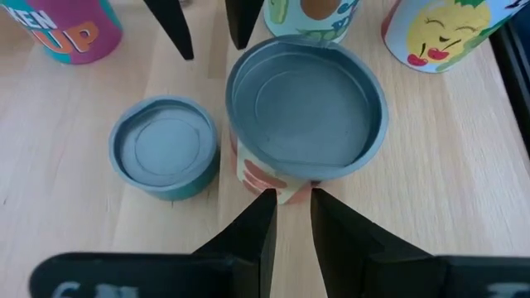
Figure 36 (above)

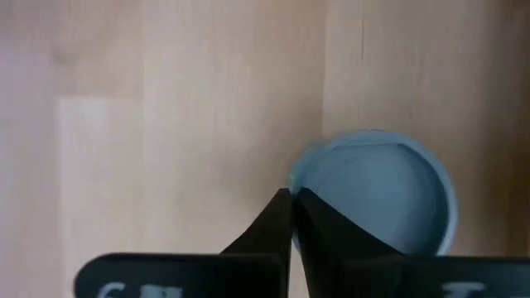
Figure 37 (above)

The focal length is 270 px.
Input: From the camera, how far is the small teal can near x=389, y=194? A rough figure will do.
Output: ~12 cm
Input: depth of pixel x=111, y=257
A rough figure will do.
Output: ~4 cm
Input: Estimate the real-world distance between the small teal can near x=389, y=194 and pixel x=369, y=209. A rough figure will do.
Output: ~1 cm
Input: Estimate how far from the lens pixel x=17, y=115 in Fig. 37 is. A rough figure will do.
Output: ~14 cm
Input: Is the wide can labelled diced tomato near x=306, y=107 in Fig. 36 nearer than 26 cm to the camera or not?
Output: yes
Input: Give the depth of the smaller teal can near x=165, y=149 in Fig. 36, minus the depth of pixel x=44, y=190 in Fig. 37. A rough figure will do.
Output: 3 cm
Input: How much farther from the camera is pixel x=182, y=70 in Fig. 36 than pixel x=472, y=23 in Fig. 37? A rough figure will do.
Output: 10 cm
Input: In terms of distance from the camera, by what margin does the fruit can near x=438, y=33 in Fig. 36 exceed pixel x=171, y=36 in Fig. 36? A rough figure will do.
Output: ~6 cm
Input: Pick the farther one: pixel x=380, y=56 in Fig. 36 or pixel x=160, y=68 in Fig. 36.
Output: pixel x=160, y=68 in Fig. 36
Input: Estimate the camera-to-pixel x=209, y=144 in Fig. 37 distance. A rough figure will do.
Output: ~13 cm
